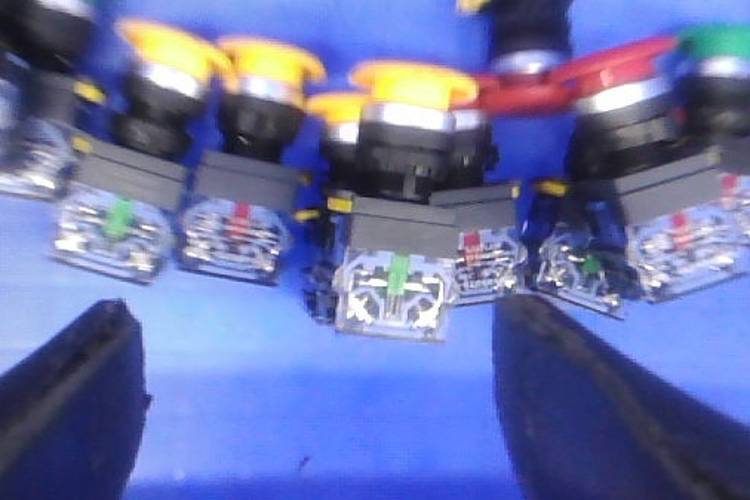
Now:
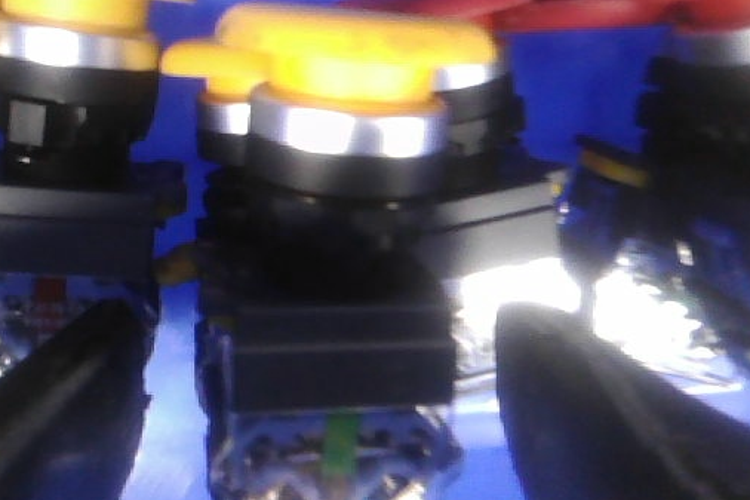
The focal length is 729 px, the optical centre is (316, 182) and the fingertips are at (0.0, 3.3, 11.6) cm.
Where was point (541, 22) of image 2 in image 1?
[504, 101]
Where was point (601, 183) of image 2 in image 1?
[542, 198]
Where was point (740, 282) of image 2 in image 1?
[613, 232]
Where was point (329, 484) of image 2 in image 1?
[391, 298]
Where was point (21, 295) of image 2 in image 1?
[226, 213]
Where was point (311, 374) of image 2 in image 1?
[388, 229]
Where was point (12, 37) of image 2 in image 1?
[239, 83]
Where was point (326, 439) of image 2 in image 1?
[394, 266]
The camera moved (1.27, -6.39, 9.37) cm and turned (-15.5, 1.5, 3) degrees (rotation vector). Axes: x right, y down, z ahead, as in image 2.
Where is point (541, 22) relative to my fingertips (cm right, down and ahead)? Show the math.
Match in image 1: (504, 101)
Lens distortion: small
Without the rotation = (504, 101) rotated by (15.5, -1.5, -3) degrees = (486, -119)
Disparity in y = -119 - 22 = -141 px
Pixels from centre = -119 - 182 = -301 px
Depth = (focal length × move down - pixels from centre × move ahead) / disparity = (729 × (-6.39) - (-301) × 9.37) / (-141) = (-4658.31 - (-2820.37)) / (-141) = -1837.94 / (-141) = 13.0 cm
Right of the camera = (x - centre x) × depth / focal length = (541 - 316) × 13.0 / 729 = 4.0 cm
Down from the camera = (y - centre y) × depth / focal length = (22 - 182) × 13.0 / 729 = -2.9 cm
From the fingertips = (right, down, depth) - fingertips = (4.0, -2.9, 13.0) - (0.0, 3.3, 11.6) = (4.0, -6.2, 1.4) cm
Between the fingers? no
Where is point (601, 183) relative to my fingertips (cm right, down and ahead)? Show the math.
Match in image 1: (542, 198)
Lens distortion: small
Without the rotation = (542, 198) rotated by (15.5, -1.5, -3) degrees = (524, -14)
Disparity in y = -14 - 183 = -197 px
Pixels from centre = -14 - 182 = -196 px
Depth = (focal length × move down - pixels from centre × move ahead) / disparity = (729 × (-6.39) - (-196) × 9.37) / (-197) = (-4658.31 - (-1836.52)) / (-197) = -2821.79 / (-197) = 14.3 cm
Right of the camera = (x - centre x) × depth / focal length = (601 - 316) × 14.3 / 729 = 5.6 cm
Down from the camera = (y - centre y) × depth / focal length = (183 - 182) × 14.3 / 729 = 0.0 cm
From the fingertips = (right, down, depth) - fingertips = (5.6, 0.0, 14.3) - (0.0, 3.3, 11.6) = (5.6, -3.3, 2.7) cm
Between the fingers? no
